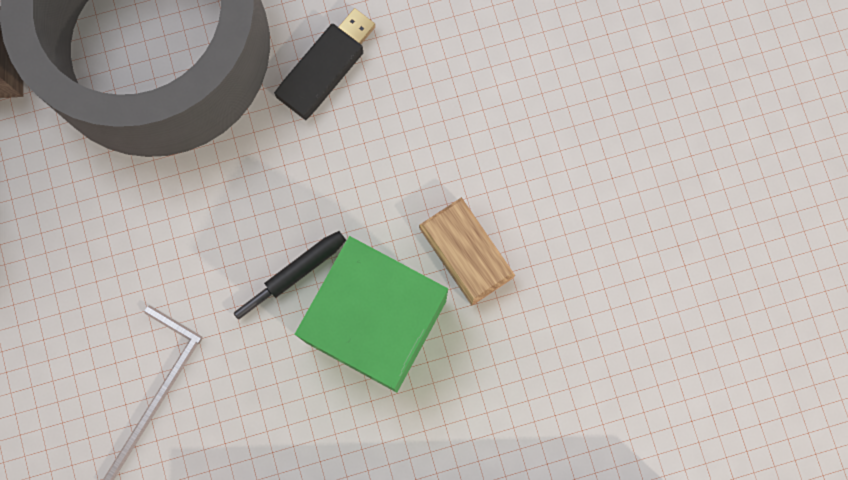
**Question:** Say the depth of the USB stick @ column 325, row 64.
**Answer:** Roughly 47.4 centimeters from the viewpoint.

**Question:** How far off is the block @ column 372, row 314 from whoever took this picture?
**Answer:** Its depth is about 42.0 centimeters.

**Question:** Could you work out the distance between the point at column 273, row 408 and the block @ column 372, row 314?
**Answer:** My estimate is 7.1 centimeters.

**Question:** how far away is the plug @ column 295, row 271 from the camera in this shot
**Answer:** I'd estimate 45.9 centimeters.

**Question:** I want to know how far the point at column 82, row 132 is from the camera.
**Answer:** 46.4 centimeters, roughly.

**Question:** How far does the point at column 273, row 408 lie from the point of view of this shot?
**Answer:** 45.7 centimeters, roughly.

